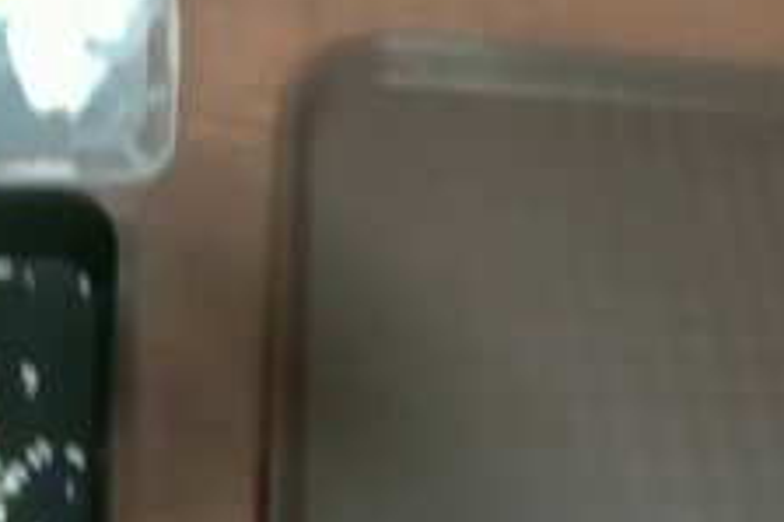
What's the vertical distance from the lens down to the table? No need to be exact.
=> about 392 mm
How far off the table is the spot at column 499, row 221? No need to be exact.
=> about 0 mm
